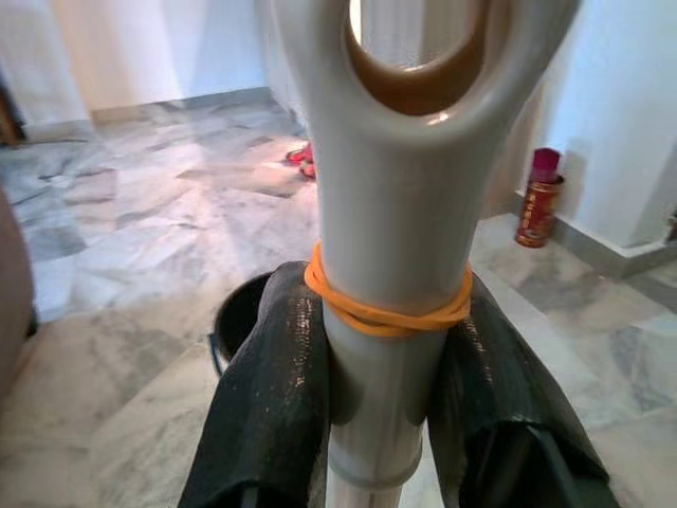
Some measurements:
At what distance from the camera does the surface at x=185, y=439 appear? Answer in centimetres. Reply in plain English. Measured from the camera, the surface at x=185, y=439 is 89.8 centimetres away.
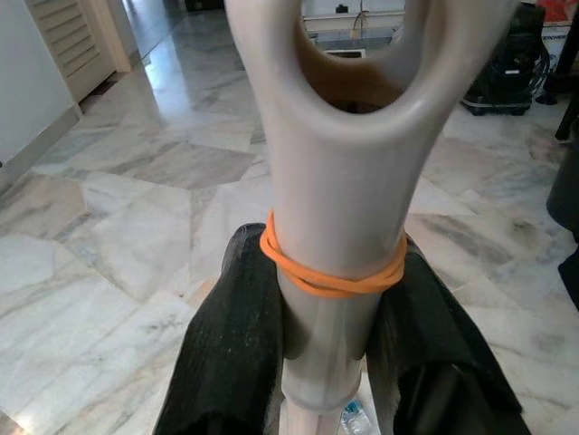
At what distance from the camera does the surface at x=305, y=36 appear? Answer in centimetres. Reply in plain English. Measured from the camera, the surface at x=305, y=36 is 6.5 centimetres away.
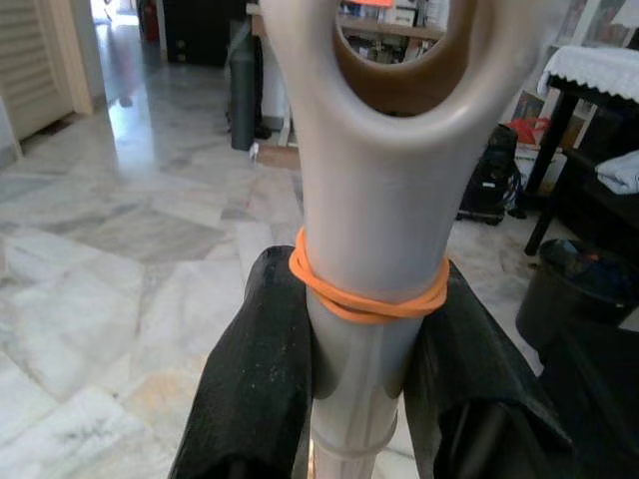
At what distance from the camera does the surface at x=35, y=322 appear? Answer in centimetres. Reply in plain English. Measured from the camera, the surface at x=35, y=322 is 105.5 centimetres away.
